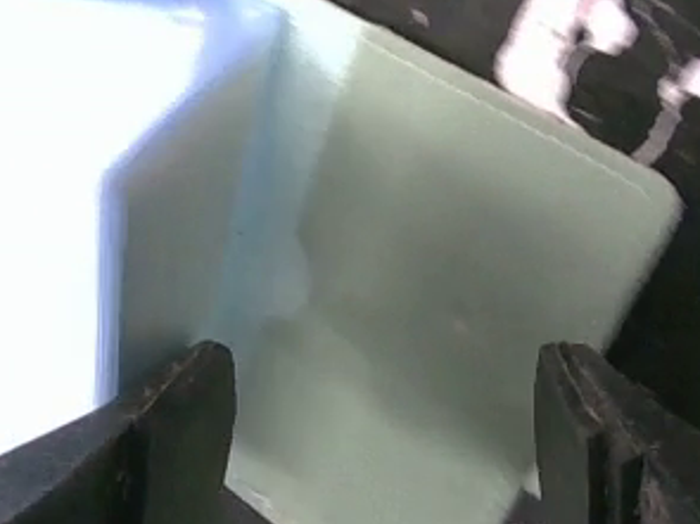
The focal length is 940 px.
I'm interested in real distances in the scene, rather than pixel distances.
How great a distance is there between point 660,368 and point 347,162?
63 mm

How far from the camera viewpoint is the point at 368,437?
0.595ft

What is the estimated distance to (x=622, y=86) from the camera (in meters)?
0.14

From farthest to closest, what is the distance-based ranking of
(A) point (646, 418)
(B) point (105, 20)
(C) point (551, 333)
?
(C) point (551, 333) > (B) point (105, 20) > (A) point (646, 418)

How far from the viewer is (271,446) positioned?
19.5cm

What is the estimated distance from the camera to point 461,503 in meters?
0.17

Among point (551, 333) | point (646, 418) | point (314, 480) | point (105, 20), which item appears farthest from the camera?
point (314, 480)

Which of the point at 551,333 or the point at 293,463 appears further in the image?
the point at 293,463

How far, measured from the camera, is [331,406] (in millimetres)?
184

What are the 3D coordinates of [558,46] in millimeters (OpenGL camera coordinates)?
(32, 33, -139)

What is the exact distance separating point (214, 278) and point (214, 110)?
41 millimetres

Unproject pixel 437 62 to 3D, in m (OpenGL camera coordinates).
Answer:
(0.014, 0.032, -0.150)

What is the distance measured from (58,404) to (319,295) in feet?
0.16

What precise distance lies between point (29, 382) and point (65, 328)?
0.043 feet

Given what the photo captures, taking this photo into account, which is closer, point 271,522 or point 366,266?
point 366,266

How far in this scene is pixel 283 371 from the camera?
18.6cm

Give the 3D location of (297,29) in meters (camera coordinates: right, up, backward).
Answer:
(-0.009, 0.040, -0.160)

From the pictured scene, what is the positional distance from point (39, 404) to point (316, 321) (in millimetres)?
50

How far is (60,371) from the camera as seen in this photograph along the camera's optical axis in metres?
0.16

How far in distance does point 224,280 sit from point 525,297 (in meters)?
0.06

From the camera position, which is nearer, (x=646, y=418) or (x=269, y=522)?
(x=646, y=418)

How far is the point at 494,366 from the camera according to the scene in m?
0.16

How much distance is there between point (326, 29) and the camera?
0.518ft
